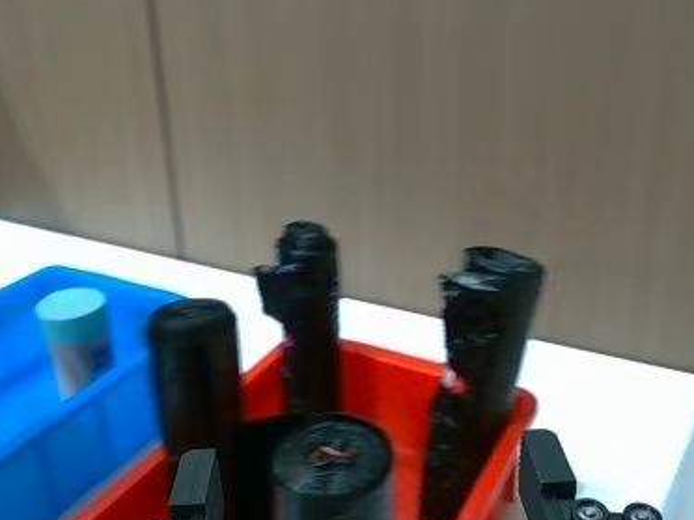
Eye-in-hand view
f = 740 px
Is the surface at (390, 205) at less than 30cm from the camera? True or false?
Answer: false
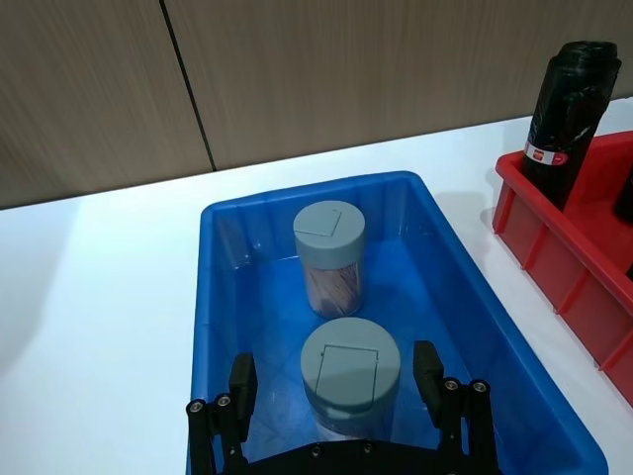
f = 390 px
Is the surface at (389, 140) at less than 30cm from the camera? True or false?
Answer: false
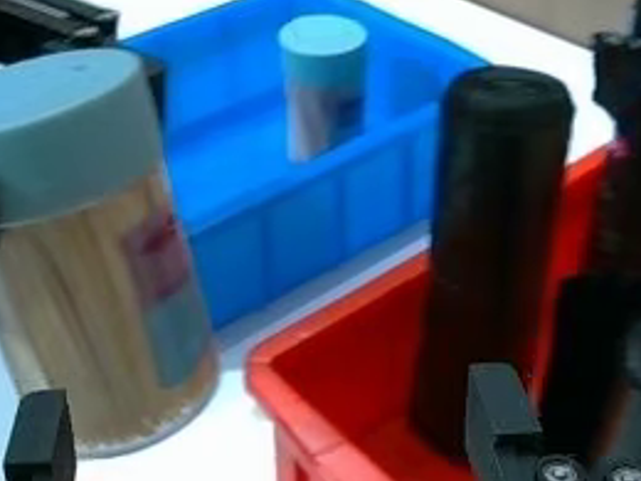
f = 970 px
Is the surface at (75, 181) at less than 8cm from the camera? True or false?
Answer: false
